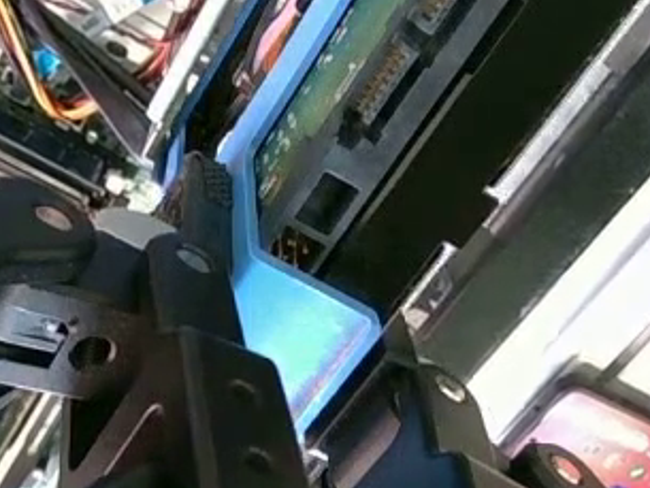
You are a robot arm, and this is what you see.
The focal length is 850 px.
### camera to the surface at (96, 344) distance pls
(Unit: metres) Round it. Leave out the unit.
0.11

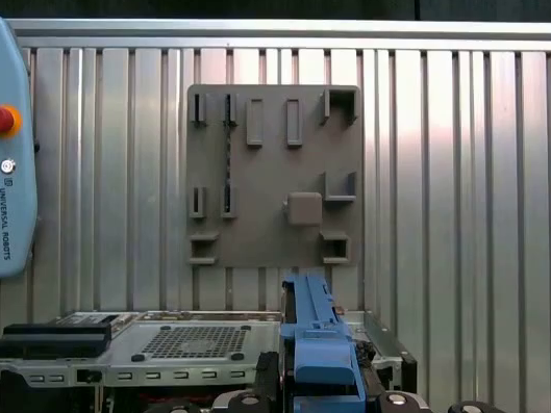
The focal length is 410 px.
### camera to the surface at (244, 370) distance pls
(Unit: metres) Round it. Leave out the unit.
0.33

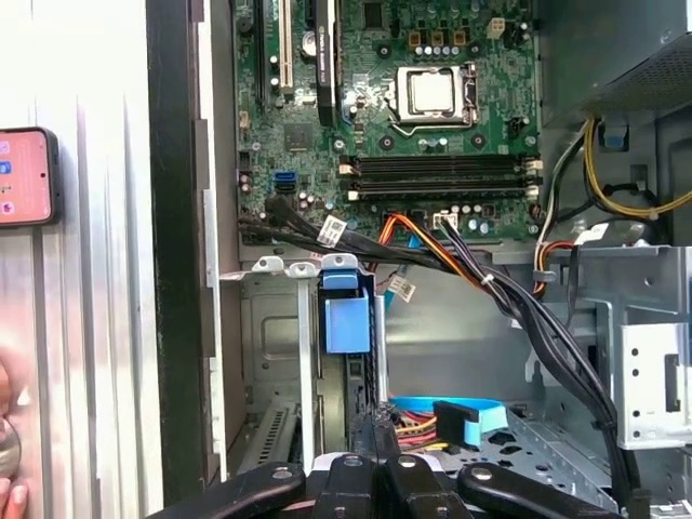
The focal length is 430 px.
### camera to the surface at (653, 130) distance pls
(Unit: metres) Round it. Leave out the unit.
0.36

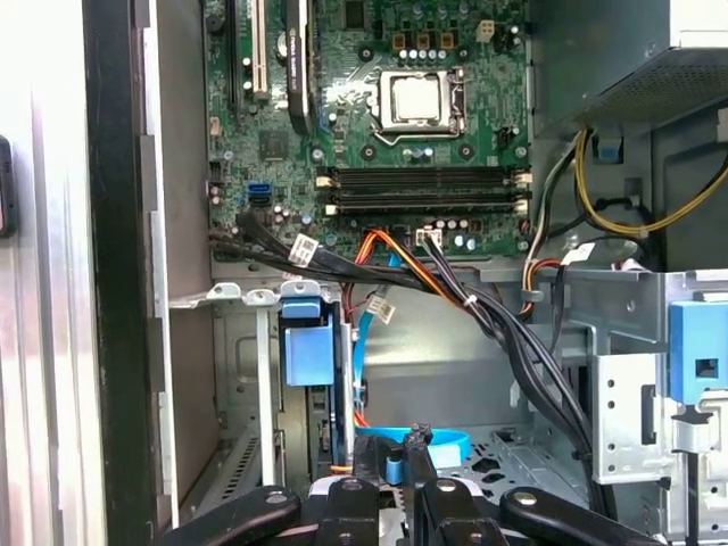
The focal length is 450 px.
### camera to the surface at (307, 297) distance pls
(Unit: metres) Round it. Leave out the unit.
0.21

